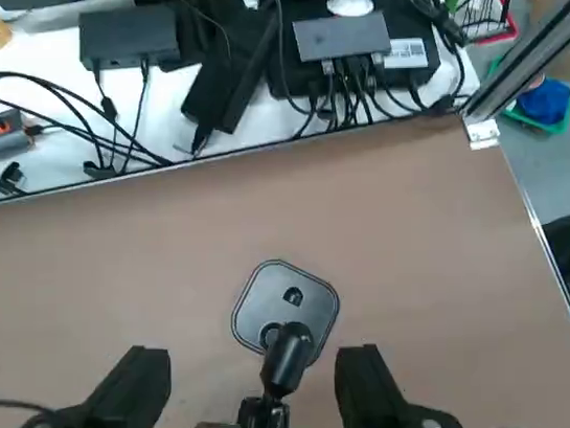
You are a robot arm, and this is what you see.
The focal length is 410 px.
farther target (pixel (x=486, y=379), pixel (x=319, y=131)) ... pixel (x=319, y=131)
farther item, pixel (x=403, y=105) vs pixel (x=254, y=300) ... pixel (x=403, y=105)
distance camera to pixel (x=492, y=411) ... 20.6 inches
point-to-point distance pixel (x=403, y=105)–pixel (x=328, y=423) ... 18.6 inches
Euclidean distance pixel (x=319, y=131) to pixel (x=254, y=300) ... 11.1 inches
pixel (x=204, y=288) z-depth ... 21.4 inches
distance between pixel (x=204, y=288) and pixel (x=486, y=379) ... 15.7 inches
